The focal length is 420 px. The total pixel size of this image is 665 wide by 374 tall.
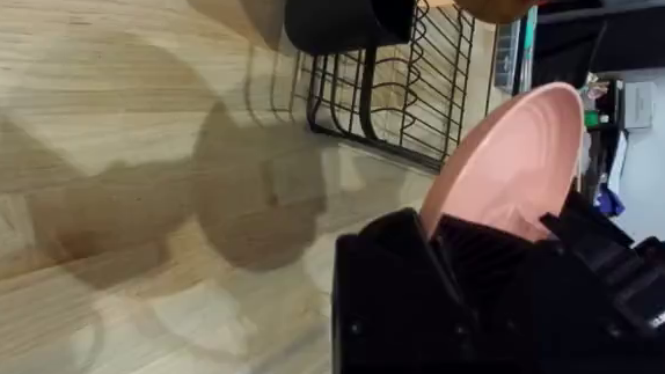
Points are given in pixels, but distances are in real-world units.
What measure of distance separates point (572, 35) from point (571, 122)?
1.75m

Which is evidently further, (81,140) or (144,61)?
(144,61)

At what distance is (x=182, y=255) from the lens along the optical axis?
323 mm

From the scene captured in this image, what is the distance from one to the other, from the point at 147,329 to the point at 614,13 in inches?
95.97

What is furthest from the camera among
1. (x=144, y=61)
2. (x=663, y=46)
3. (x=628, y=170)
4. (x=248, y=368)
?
(x=628, y=170)

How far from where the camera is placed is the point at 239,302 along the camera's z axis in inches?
14.66

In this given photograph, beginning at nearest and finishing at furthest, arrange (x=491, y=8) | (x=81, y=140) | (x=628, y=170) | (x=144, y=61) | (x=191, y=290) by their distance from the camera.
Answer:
(x=491, y=8)
(x=81, y=140)
(x=144, y=61)
(x=191, y=290)
(x=628, y=170)

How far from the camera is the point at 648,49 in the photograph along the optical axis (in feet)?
6.40

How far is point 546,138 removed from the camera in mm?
236

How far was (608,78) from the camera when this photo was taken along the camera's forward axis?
212.1 centimetres

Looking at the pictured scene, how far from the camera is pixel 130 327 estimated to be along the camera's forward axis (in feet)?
0.97

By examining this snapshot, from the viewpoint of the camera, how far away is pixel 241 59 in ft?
1.15

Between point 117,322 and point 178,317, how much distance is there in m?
0.05

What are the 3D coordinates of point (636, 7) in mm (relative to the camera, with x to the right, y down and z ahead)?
(1405, -830, 1964)

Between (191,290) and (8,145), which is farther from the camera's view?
(191,290)

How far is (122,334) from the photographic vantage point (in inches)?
11.47

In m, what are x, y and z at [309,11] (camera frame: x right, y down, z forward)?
(-0.017, -0.133, 0.316)

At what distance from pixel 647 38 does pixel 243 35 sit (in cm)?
227.1

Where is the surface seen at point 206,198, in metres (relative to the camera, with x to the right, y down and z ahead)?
(-0.101, 0.009, 0.337)

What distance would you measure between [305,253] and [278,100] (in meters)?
0.16

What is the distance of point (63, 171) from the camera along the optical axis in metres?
0.25

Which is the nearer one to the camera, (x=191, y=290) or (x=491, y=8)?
(x=491, y=8)

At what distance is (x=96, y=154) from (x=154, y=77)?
67mm
